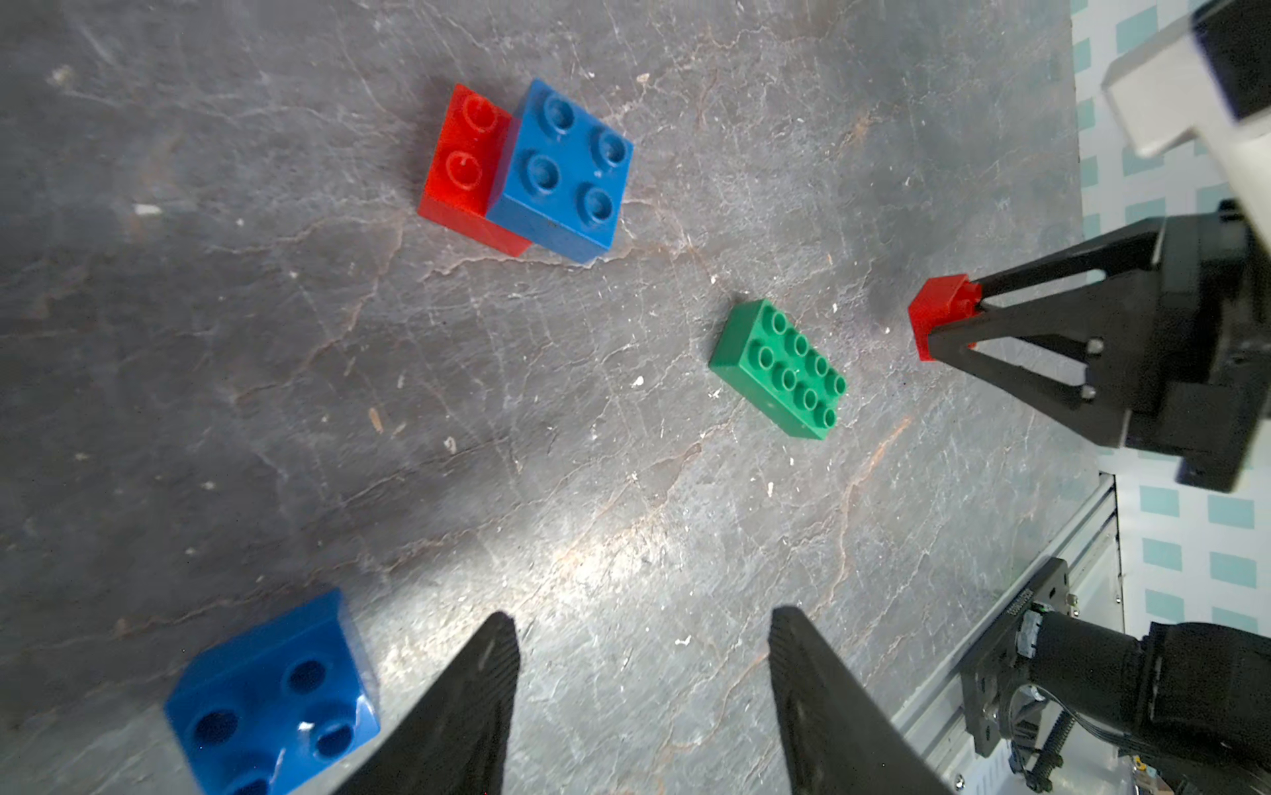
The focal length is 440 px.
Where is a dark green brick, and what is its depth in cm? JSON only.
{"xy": [765, 360], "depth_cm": 18.6}
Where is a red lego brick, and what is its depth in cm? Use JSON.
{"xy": [946, 302], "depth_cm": 22.0}
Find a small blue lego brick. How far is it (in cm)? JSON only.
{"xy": [271, 705], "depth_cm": 9.8}
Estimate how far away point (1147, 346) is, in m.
0.160
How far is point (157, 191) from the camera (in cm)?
10.4
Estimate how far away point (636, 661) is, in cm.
17.3
